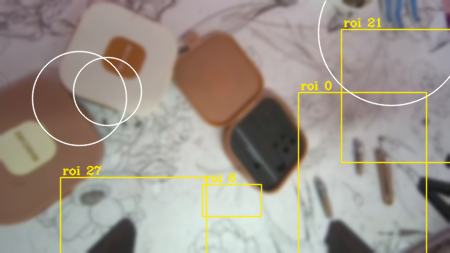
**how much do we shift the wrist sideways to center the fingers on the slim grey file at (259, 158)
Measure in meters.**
Right: 0.036 meters.

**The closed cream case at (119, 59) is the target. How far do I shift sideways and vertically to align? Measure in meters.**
Left: 0.128 meters, then up: 0.014 meters.

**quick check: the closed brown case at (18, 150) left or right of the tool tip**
Left.

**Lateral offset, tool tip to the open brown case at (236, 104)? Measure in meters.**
Right: 0.004 meters.

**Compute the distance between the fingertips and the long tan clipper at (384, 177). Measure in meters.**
Approx. 0.406 meters.

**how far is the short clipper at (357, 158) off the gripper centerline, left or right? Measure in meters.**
Right: 0.213 meters.

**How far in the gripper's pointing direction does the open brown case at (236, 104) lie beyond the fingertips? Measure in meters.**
Approx. 0.224 meters.

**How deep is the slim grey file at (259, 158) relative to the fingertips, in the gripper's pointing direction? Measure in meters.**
Approx. 0.184 meters.

